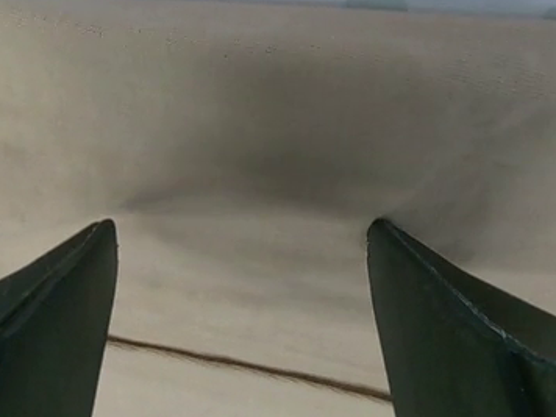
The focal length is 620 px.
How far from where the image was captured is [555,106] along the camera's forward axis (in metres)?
0.12

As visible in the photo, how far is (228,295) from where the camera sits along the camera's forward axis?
17.2 cm

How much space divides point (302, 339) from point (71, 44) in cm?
10.5

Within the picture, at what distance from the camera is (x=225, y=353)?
194 millimetres

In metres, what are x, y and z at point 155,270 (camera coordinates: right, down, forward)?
(-0.034, 0.017, 0.169)

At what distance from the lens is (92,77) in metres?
0.13

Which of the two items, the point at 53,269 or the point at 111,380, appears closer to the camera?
the point at 53,269

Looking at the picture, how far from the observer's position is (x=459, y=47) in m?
0.11

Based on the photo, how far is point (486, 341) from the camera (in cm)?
8.1

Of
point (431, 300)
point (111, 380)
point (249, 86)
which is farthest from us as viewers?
point (111, 380)

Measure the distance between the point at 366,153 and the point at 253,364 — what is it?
0.305ft

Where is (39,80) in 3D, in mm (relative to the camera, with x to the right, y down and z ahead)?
(-53, -28, 131)

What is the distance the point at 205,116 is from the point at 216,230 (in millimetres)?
34

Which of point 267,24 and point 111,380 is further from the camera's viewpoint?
point 111,380

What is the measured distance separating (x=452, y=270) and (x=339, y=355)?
0.261 feet

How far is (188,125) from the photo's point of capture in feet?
0.44

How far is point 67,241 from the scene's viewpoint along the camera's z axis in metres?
0.13

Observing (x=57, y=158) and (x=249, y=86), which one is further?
(x=57, y=158)

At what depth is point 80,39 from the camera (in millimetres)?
123

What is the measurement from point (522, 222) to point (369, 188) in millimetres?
34

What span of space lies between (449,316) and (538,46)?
53mm

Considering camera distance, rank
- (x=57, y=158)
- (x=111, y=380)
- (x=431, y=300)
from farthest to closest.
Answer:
(x=111, y=380) > (x=57, y=158) > (x=431, y=300)

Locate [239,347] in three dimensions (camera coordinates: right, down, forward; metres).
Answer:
(-0.012, 0.042, 0.189)
